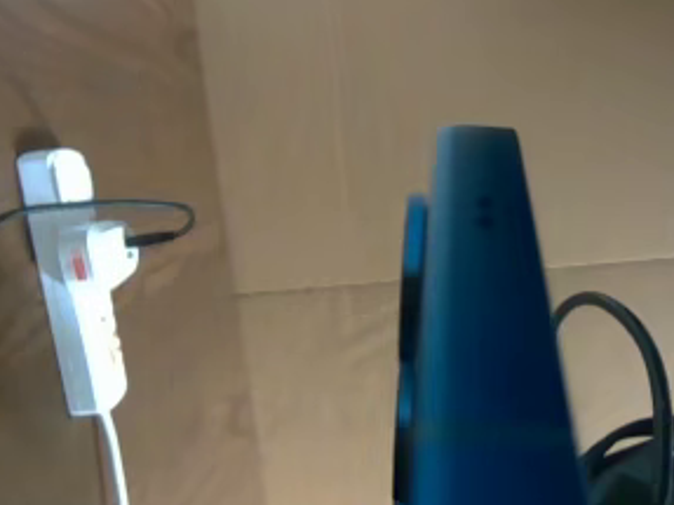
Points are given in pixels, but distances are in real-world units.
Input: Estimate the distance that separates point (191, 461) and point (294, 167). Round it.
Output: 0.38 m
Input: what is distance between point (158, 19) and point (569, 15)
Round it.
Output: 0.46 m
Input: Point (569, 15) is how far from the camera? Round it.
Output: 0.88 m
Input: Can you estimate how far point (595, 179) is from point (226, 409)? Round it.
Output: 0.53 m
